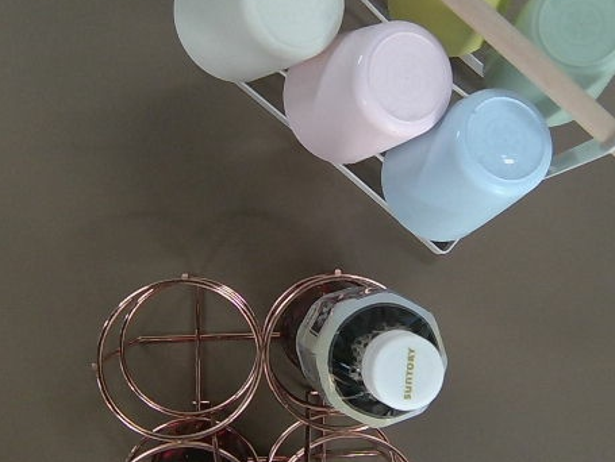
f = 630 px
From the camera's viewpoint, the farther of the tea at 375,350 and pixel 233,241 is pixel 233,241.
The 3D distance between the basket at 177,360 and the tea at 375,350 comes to 0.229 metres.
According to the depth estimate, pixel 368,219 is 0.470 metres from the camera.
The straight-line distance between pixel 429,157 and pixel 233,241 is 0.178 metres.
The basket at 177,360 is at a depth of 0.448 metres.
